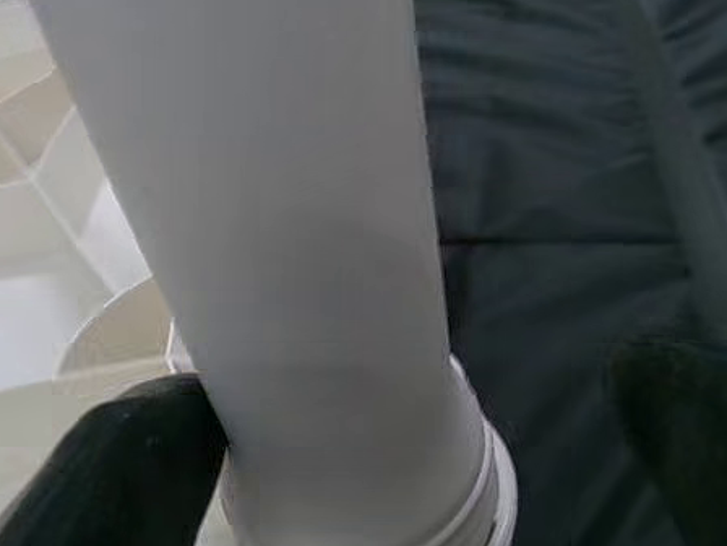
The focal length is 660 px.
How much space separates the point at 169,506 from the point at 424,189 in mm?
47

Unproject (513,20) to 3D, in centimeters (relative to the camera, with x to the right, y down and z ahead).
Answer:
(9.2, -15.4, 41.0)

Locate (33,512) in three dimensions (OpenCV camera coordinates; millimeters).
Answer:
(-31, 22, 60)

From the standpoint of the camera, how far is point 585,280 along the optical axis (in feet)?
0.688

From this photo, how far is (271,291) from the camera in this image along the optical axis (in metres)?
0.071

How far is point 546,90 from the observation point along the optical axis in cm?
32.5

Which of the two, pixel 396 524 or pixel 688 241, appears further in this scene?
pixel 688 241

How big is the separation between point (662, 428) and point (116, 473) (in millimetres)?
66

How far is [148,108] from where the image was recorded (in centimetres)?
6.4

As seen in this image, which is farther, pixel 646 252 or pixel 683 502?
pixel 646 252

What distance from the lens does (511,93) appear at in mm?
328

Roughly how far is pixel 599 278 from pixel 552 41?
211 mm

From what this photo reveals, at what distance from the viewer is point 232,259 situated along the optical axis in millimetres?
70

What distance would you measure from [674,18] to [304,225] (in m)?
0.383

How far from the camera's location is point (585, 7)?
1.345ft

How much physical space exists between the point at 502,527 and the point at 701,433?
0.040m

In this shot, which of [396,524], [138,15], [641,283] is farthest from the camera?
[641,283]

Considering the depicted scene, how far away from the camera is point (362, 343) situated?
76 millimetres

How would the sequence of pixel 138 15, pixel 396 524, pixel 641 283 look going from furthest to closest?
pixel 641 283
pixel 396 524
pixel 138 15

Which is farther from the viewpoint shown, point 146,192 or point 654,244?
point 654,244

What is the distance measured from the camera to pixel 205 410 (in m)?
0.087

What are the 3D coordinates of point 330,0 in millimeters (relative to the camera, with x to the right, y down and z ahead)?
(-3, -25, 61)
